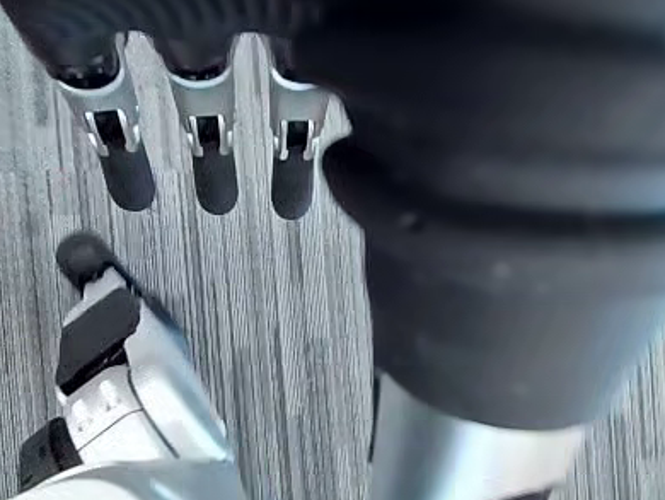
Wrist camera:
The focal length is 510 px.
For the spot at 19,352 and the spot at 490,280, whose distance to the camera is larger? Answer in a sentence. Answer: The spot at 19,352 sits farther back.
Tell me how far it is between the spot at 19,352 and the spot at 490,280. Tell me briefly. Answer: About 23.9 in, straight-line.
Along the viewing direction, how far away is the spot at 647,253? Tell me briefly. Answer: Estimated at 2.7 in.
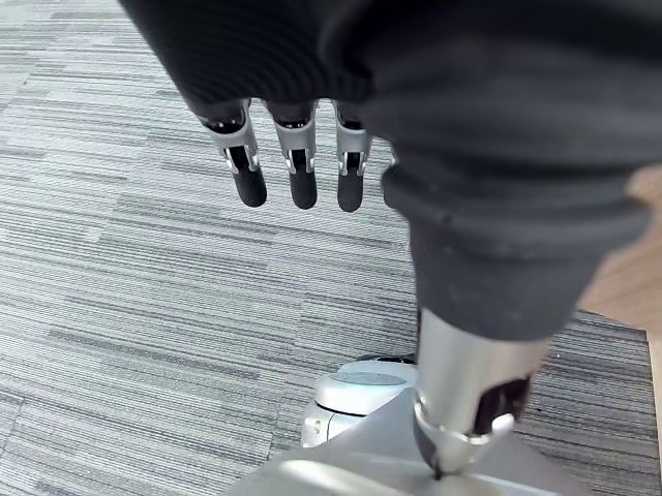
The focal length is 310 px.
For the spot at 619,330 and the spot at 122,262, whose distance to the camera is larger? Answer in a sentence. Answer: The spot at 122,262 sits farther back.
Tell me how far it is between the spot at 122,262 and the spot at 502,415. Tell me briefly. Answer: About 30.2 in, straight-line.
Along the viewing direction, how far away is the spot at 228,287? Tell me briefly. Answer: Estimated at 24.3 in.
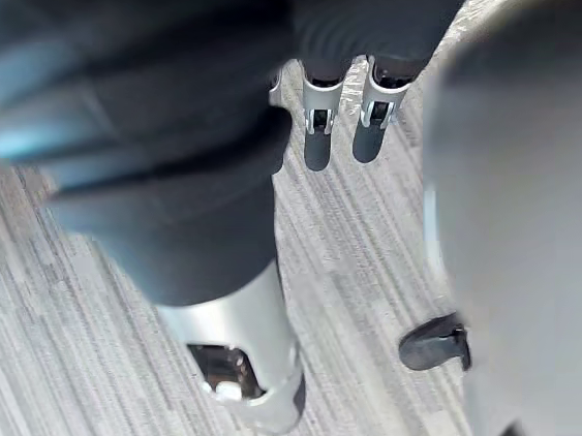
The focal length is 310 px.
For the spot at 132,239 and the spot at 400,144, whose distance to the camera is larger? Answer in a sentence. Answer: The spot at 400,144 sits farther back.
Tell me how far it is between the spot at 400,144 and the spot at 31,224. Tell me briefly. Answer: About 35.0 in, straight-line.
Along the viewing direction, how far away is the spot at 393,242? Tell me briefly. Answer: Estimated at 22.1 in.
